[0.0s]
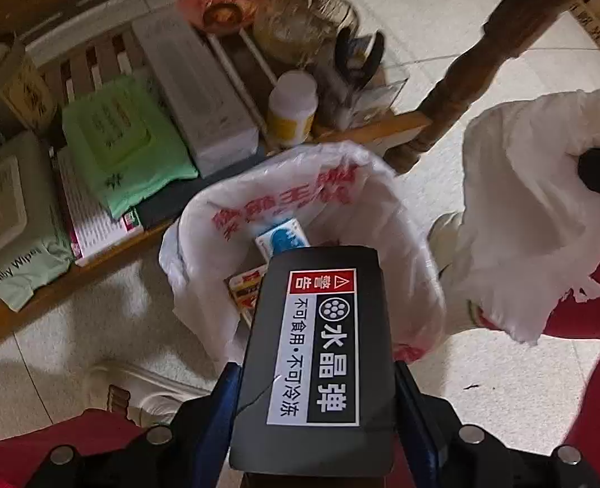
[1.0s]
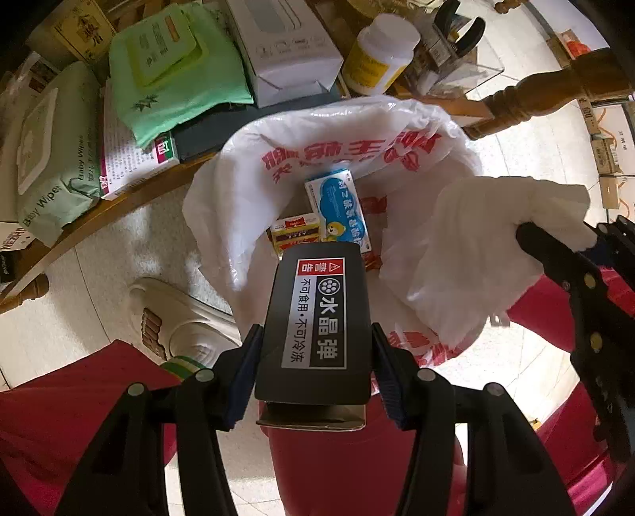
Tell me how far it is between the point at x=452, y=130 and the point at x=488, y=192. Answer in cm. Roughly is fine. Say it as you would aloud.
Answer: eleven centimetres
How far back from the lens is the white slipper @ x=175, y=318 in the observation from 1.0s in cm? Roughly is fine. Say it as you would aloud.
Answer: thirty centimetres
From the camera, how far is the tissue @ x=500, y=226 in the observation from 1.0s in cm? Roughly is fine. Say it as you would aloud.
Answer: nine centimetres
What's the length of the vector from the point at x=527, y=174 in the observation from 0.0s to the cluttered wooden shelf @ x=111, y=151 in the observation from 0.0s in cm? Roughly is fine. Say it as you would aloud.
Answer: thirty-four centimetres
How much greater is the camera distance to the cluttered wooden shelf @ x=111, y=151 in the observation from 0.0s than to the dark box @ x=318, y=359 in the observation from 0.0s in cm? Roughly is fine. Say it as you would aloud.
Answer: nineteen centimetres
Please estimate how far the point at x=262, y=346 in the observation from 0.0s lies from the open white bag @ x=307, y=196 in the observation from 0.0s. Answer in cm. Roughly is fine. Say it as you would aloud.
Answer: thirty centimetres
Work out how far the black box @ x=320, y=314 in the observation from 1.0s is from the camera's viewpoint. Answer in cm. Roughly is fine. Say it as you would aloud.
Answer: eleven centimetres
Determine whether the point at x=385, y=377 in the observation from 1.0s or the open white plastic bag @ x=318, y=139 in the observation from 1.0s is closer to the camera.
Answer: the point at x=385, y=377 in the observation from 1.0s
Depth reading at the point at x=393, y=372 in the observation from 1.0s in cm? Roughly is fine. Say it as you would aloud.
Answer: eight centimetres
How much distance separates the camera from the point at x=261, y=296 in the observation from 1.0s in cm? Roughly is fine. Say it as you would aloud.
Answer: eighteen centimetres
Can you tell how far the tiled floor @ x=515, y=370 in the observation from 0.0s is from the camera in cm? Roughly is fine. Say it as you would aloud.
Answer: fifty-six centimetres
